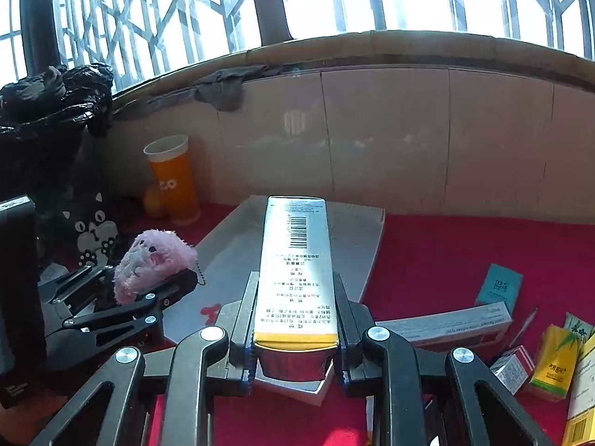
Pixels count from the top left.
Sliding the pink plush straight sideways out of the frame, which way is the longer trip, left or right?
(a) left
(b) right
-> (b)
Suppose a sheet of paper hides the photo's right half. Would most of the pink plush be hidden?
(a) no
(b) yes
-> (a)
